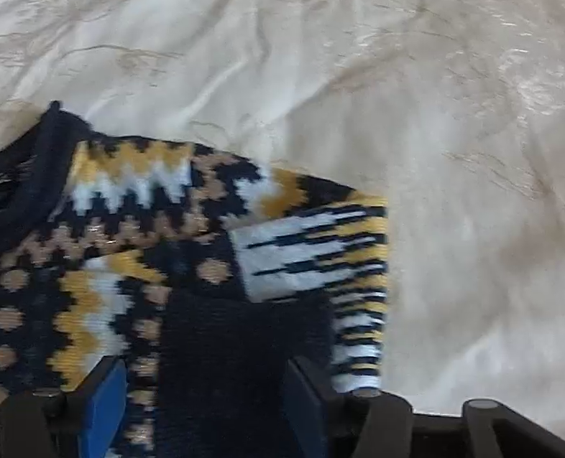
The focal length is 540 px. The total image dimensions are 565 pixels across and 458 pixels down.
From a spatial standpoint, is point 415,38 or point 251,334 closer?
point 251,334

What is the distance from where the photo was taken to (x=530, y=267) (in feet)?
0.70

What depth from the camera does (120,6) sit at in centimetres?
31.7

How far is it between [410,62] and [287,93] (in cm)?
7.1

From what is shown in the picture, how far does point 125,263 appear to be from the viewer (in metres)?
0.22

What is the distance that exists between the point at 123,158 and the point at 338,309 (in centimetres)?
12.5

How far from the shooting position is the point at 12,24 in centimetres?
32.5

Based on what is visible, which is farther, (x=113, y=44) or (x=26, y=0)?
(x=26, y=0)

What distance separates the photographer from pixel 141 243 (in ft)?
0.76

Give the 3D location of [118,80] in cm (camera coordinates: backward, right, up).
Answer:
(-28.4, -9.1, 8.5)

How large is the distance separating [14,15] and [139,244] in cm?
23.0

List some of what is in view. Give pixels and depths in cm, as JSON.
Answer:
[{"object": "navy cuff", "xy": [234, 364], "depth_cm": 19.5}]

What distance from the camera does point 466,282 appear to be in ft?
0.71

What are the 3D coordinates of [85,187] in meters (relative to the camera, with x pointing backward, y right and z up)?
(-0.242, -0.093, 0.020)

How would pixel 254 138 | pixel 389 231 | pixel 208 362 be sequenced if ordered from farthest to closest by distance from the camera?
pixel 254 138
pixel 389 231
pixel 208 362

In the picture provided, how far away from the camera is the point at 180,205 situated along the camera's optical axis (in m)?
0.24

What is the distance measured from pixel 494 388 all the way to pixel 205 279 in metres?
0.13

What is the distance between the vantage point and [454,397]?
193 mm
